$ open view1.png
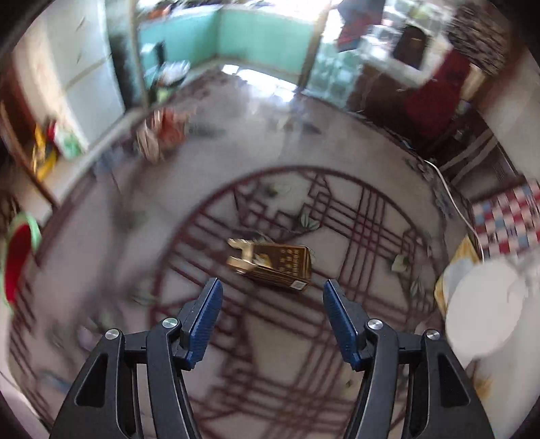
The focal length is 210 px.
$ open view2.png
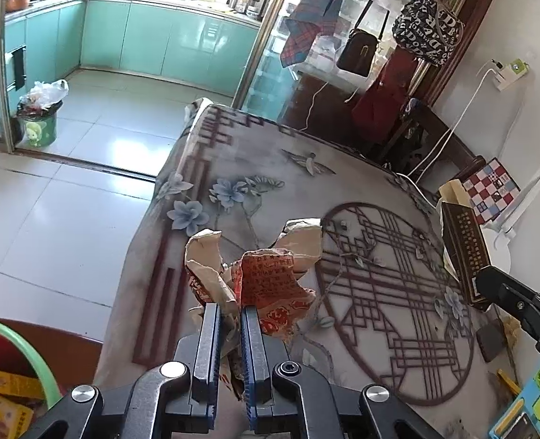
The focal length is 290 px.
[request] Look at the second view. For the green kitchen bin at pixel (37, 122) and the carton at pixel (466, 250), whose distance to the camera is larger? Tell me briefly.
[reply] The green kitchen bin, it's more distant.
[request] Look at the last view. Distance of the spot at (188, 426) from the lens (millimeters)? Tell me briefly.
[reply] Somewhere near 60 mm.
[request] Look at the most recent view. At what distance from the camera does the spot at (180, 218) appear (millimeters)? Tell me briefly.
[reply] I'd estimate 384 mm.
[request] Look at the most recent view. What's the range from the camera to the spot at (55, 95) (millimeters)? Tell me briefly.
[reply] The camera is 1147 mm from the spot at (55, 95).
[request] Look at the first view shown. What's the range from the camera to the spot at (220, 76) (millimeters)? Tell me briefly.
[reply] Its depth is about 397 mm.
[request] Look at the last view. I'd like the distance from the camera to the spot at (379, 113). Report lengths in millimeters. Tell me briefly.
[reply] Roughly 1152 mm from the viewpoint.
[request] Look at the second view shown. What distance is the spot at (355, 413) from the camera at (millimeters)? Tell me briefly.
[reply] 64 mm or so.
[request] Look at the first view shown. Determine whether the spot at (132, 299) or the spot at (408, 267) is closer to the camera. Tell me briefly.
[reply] Pretty sure it's the spot at (132, 299).
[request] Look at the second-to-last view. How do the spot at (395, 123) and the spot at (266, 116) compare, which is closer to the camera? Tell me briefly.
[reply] the spot at (266, 116)
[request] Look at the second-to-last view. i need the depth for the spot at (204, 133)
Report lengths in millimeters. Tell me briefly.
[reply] Roughly 302 mm from the viewpoint.
